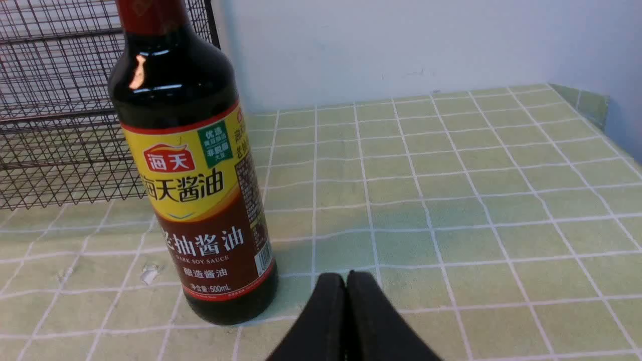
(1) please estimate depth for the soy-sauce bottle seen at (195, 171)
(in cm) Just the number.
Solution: 23.2
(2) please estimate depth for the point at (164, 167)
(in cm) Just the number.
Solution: 23.0
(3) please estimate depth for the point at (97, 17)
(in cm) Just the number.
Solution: 50.4
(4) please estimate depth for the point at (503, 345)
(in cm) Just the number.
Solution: 27.3
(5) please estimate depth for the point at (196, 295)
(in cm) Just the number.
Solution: 28.7
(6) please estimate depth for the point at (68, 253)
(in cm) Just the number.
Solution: 37.3
